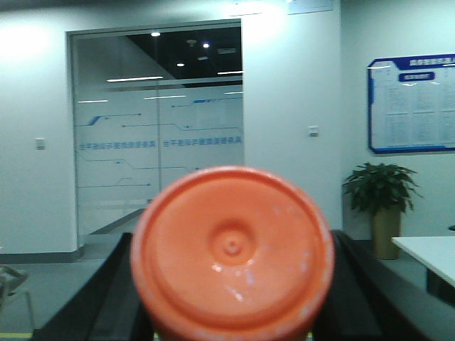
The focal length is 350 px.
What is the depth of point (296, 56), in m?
3.198
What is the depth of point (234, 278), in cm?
7.9
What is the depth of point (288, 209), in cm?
8.9
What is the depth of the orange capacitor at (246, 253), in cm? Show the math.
Physical size ~ 4.7 cm
Opposite edges: (131, 253), (333, 253)
Size in the image = 333 - 131 = 202 px
Depth = focal length * physical size / size in the image = 350 * 4.7 / 202 = 8.1 cm
